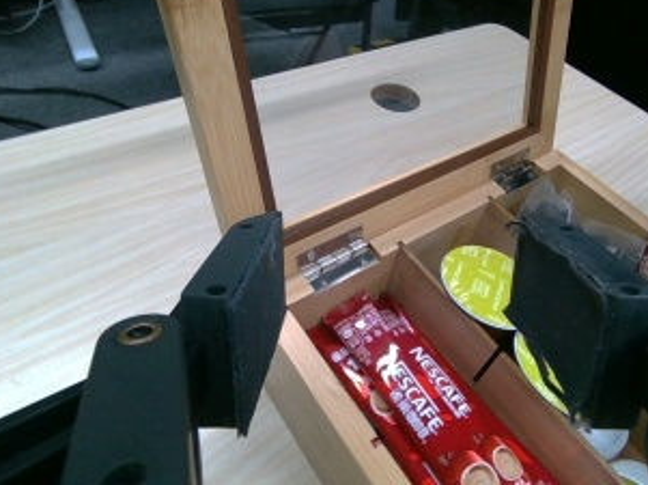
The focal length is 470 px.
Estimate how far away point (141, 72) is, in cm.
150.0
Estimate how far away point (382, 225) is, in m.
0.242
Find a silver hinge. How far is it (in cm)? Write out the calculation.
Location: (343, 255)
Endpoints: (327, 241), (346, 278)
Span in the image = √((346 − 327)² + (278 − 241)²) = 42 px
True span ≈ 2.0 cm
Distance = focal length × true span / span in the image = 470 × 2.0 / 42 = 22.4 cm
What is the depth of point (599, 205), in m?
0.292
